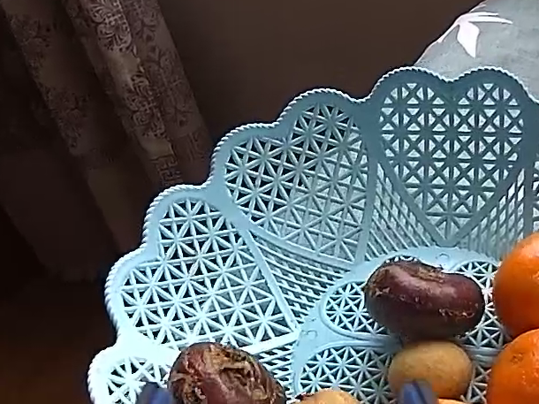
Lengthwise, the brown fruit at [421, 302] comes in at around 4 cm.
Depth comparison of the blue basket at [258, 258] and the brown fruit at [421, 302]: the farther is the blue basket.
